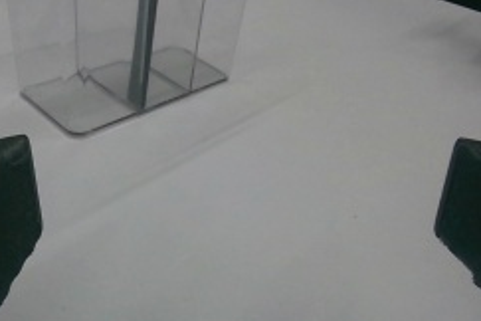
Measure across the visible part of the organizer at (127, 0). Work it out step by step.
Physical size ≈ 13.2 cm
Edges: (12, 34), (238, 34)
Apparent size = 238 − 12 = 226 px
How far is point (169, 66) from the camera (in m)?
0.243
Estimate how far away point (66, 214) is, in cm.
18.0
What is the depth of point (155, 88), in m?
0.245
